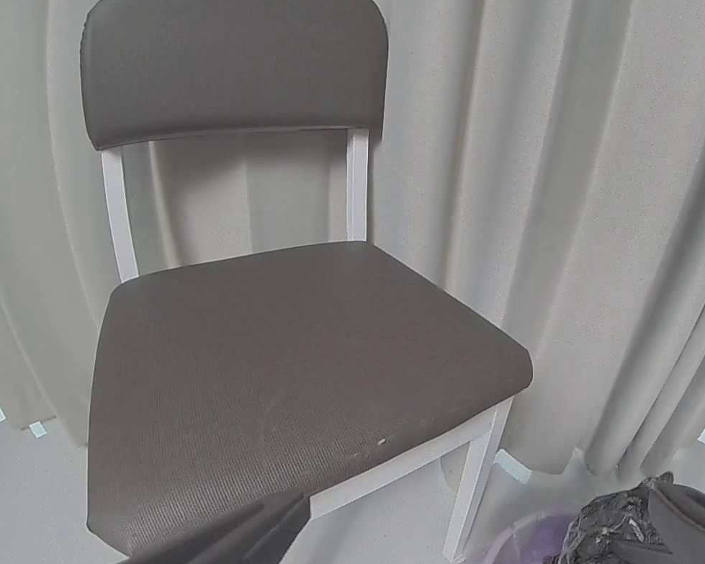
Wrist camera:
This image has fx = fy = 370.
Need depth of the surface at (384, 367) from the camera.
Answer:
~30.9 cm
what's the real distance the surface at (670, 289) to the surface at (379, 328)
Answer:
~46.9 cm
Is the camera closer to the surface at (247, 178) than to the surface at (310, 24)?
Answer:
no
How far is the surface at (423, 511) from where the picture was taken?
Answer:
~59.9 cm
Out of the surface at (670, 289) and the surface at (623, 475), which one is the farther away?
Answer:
the surface at (623, 475)
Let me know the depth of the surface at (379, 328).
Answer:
~36.4 cm
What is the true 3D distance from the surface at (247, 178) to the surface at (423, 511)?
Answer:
~63.1 cm
